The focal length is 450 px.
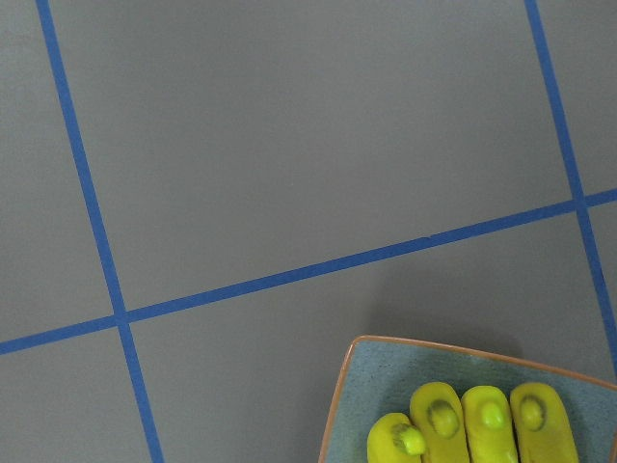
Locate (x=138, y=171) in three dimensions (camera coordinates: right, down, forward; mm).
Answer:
(-145, -53, 380)

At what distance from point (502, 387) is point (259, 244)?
0.220 meters

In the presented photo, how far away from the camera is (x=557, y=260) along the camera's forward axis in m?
0.383

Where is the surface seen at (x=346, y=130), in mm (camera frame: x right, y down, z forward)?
(32, -87, 381)

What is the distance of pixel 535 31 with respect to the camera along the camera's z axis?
0.380 m

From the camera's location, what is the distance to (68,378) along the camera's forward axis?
0.382m

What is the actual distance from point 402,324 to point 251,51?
26.6 centimetres

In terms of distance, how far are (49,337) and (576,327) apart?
0.451 meters

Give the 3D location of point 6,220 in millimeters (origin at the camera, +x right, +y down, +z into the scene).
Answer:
(-258, -11, 380)

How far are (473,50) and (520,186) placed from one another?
0.122 metres

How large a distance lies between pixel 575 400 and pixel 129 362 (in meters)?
0.354

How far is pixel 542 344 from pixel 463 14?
11.42 inches

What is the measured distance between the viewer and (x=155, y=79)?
0.379 meters

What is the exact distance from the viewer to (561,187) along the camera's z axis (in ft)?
1.255

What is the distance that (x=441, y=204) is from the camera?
38.2 centimetres

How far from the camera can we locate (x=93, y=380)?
1.254ft

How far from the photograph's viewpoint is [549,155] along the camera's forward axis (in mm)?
382

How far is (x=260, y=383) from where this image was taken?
383 mm
